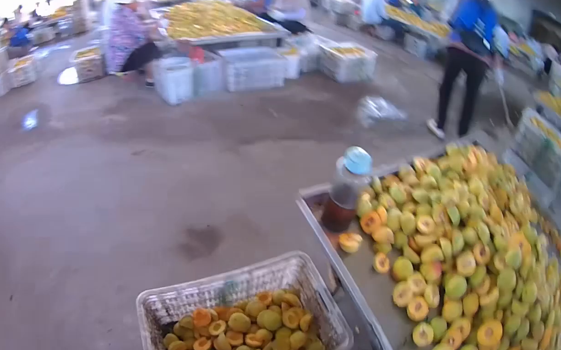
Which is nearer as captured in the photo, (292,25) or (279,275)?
(279,275)

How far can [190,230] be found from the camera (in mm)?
1206

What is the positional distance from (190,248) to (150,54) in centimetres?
188.2

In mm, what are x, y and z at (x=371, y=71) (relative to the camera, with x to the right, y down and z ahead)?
(1003, -1041, 2730)

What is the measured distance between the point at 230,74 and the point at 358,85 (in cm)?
124.8

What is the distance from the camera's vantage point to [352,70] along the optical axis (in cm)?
259.4

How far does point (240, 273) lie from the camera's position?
2.644 feet

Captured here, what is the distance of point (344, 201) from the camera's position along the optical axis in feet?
2.405

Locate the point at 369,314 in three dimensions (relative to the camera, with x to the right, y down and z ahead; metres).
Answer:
(0.217, 0.317, 0.565)

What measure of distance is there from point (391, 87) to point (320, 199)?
2231 millimetres

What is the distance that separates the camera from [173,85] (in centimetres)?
200.4

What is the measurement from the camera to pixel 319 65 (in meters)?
2.774

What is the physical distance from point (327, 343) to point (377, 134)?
1.654m

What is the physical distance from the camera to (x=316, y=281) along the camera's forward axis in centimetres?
83.0

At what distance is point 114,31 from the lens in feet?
6.711

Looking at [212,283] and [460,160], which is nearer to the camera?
[212,283]

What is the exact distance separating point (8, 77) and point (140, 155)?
2286mm

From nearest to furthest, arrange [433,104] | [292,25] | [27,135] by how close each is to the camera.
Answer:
[27,135]
[433,104]
[292,25]

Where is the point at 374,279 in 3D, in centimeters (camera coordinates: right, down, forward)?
(28.2, 30.1, 74.7)

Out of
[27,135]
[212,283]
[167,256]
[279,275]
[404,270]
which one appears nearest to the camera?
[404,270]

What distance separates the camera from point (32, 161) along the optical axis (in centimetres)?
128.2

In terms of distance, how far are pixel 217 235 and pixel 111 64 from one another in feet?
6.732

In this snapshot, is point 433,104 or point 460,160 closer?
point 460,160
